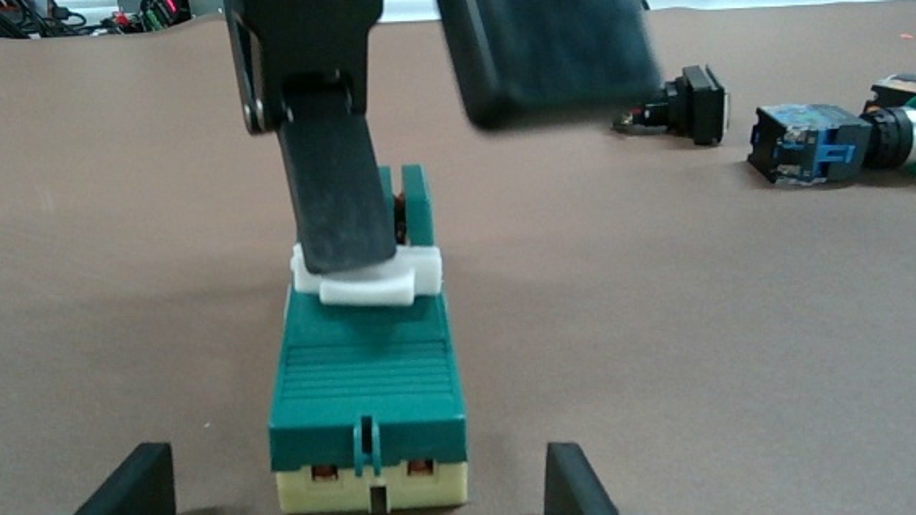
**The load switch @ <370, 372> — depth?**
151 mm

**Is the fingertip distance to the white toggle @ <365, 277> shorter than 100 mm? (Y/N)**
Y

**Estimate the left/right move needed to align the gripper with the load switch @ <370, 372>.**
right by 3 mm

